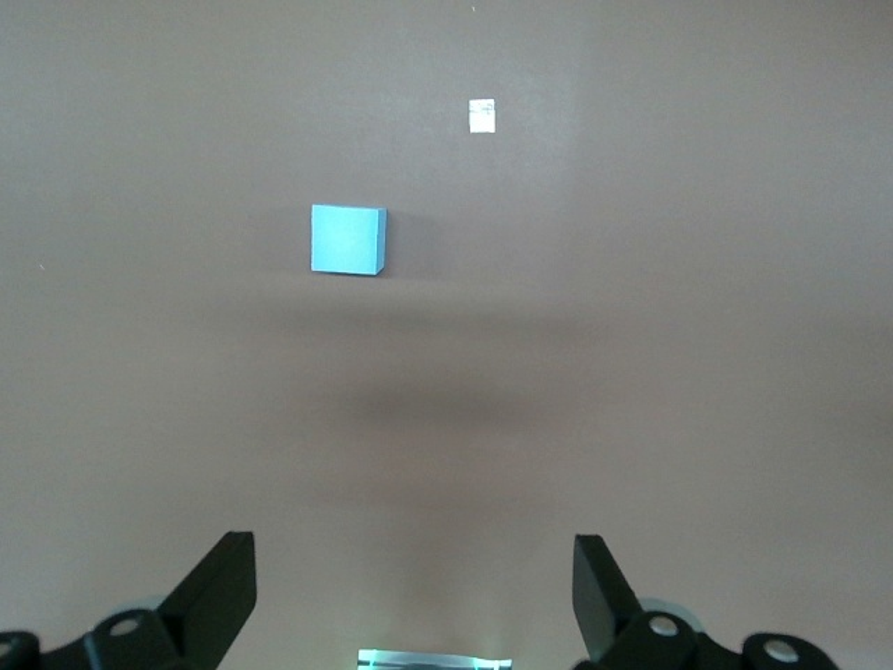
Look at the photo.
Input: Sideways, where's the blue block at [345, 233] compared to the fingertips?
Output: For the blue block at [345, 233]: 8.7 cm to the left.
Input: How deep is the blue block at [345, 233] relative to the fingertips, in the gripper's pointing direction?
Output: Roughly 34.4 cm ahead of the tips.
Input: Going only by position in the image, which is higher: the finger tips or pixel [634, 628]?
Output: The finger tips are higher in the image.
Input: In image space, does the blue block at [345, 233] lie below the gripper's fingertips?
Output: No.
